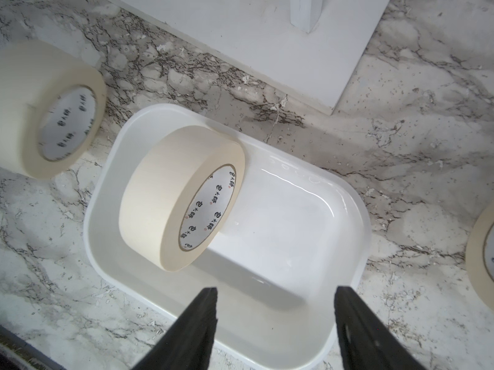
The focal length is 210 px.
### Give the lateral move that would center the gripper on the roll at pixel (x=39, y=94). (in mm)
left: 205

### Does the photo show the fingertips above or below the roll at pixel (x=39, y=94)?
below

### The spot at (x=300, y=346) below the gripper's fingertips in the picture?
yes

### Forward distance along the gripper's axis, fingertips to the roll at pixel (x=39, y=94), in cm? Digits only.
12.9

